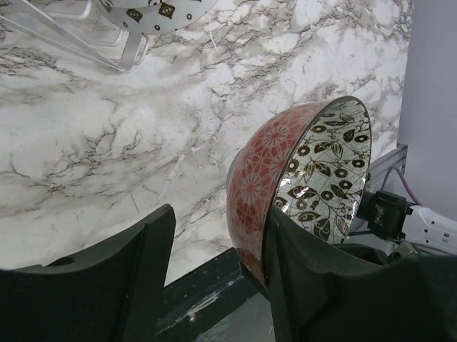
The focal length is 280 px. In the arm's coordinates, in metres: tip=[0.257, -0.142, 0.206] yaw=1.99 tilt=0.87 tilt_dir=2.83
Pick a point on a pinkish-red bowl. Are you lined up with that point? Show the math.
Pinkish-red bowl: at (260, 172)
Spot straight below the gripper: (217, 209)
Offset right in the image ≈ 0.005 m
Offset up in the image ≈ 0.025 m
Image right, in the arm's axes = (cos(yaw), sin(yaw)) = (cos(1.99), sin(1.99)) = (-0.407, 0.913)
Image up, in the arm's axes = (-sin(yaw), cos(yaw)) = (-0.913, -0.407)
Move = offset right × image right + offset up × image up = 0.005 × (-0.407, 0.913) + 0.025 × (-0.913, -0.407) = (-0.025, -0.006) m
Target = tip + move = (0.257, -0.142) + (-0.025, -0.006) = (0.232, -0.148) m
Length of the move = √((-0.025)² + (-0.006)²) = 0.026 m
Lined up (within 0.02 m)? 0.026 ≥ 0.02, so no
